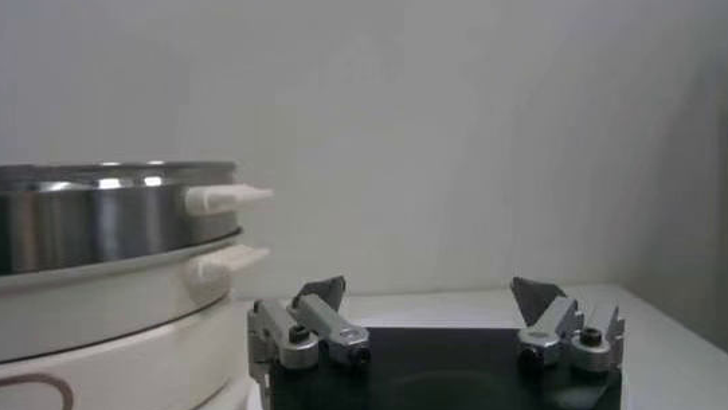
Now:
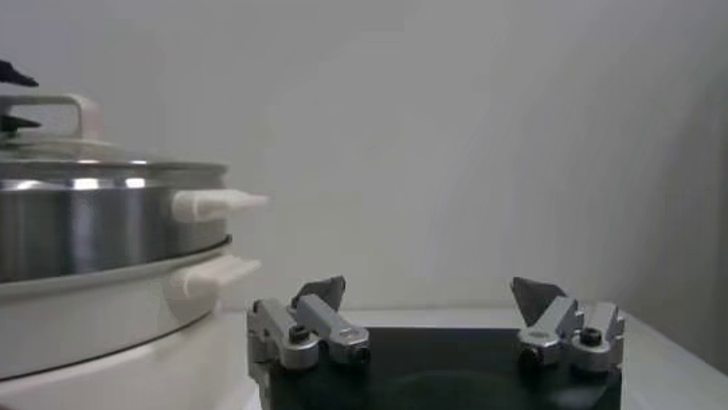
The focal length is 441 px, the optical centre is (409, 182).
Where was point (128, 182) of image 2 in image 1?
[146, 180]
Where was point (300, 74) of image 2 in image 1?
[302, 72]
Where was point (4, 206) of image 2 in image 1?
[41, 205]
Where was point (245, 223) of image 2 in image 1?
[254, 214]
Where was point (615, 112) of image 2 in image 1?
[609, 95]
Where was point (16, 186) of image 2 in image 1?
[50, 187]
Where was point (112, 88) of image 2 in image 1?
[127, 93]
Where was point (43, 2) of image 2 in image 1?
[61, 15]
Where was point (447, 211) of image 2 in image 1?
[448, 198]
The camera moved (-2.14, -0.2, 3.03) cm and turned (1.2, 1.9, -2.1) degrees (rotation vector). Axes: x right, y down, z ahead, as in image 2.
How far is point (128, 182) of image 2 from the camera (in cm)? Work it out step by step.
In image 1: (146, 180)
Lens distortion: small
With the camera's turn undone = (146, 180) rotated by (-1.2, -1.9, 2.1) degrees = (126, 179)
Shift in y = 179 − 182 = -3 px, too small to triangulate
Estimated depth ≈ 31.6 cm
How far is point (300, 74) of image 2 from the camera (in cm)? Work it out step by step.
In image 1: (302, 72)
Lens distortion: small
With the camera's turn undone = (302, 72) rotated by (-1.2, -1.9, 2.1) degrees = (291, 77)
Shift in x = 291 − 300 = -9 px, too small to triangulate
Estimated depth ≈ 68.6 cm
